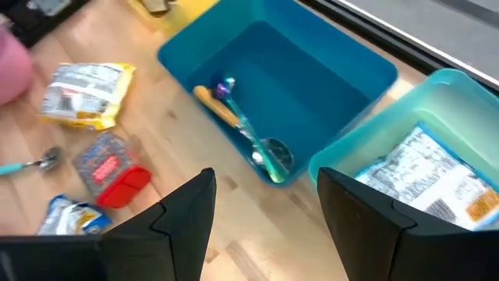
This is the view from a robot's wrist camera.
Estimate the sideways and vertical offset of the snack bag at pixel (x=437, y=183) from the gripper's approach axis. right 17.1 cm; down 7.0 cm
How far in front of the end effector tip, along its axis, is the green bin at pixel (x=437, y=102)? about 18.8 cm
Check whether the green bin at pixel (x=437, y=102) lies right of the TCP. yep
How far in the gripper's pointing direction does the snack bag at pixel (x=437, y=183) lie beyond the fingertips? about 11.8 cm
